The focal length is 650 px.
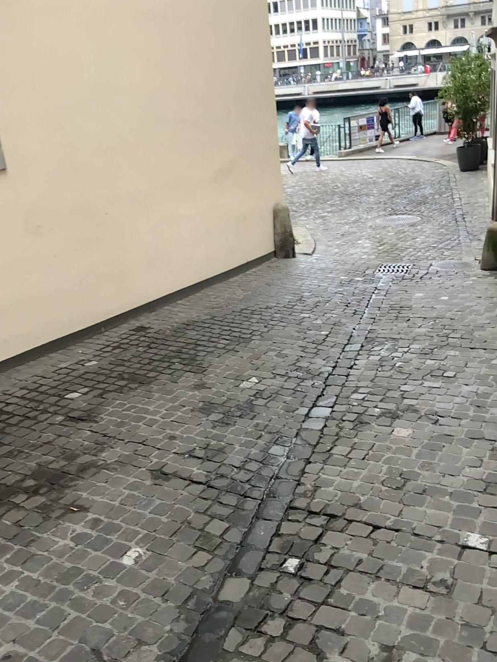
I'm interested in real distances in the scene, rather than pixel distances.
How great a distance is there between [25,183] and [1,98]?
0.61m

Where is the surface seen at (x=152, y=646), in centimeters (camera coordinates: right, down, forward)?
(-32, 106, 220)

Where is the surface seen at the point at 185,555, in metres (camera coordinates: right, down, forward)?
(-0.26, 0.92, 2.65)

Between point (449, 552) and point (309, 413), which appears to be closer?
point (449, 552)

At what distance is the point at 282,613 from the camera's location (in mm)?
2295

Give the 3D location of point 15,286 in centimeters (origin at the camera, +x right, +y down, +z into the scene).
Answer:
(-174, -33, 488)

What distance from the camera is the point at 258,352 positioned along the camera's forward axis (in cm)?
496

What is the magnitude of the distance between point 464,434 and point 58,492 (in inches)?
82.7

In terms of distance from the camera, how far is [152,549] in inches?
107

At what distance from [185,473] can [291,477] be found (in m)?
0.54

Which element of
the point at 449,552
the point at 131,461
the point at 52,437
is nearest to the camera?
the point at 449,552

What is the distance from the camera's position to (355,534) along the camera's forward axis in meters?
2.69

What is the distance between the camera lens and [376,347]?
16.0 feet

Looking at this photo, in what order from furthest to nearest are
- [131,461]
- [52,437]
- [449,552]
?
[52,437]
[131,461]
[449,552]

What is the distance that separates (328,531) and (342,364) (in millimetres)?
1986

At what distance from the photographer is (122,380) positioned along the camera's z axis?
4596 millimetres

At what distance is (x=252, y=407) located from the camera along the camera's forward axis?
13.3 feet

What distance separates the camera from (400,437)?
11.4 feet

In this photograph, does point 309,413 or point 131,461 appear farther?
point 309,413

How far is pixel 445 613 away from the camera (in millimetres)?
2198

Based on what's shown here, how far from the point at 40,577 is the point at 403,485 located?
1.62 metres

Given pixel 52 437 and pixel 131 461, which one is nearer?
pixel 131 461

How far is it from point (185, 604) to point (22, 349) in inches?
125
